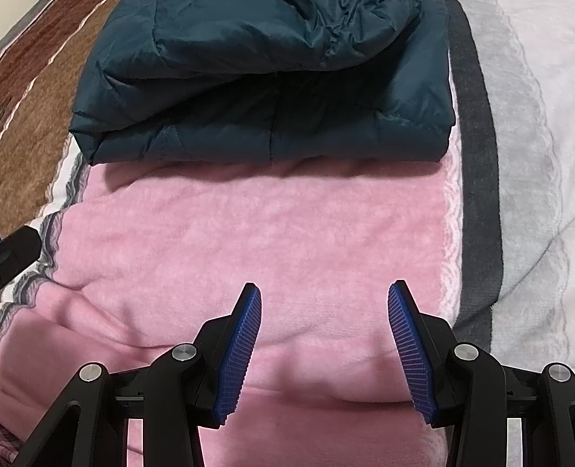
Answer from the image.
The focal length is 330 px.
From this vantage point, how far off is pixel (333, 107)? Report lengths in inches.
9.8 in

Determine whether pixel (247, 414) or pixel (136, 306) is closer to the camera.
pixel (247, 414)

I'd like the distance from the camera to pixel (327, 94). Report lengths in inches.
9.9 in

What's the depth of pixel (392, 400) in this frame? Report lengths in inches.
7.9 in

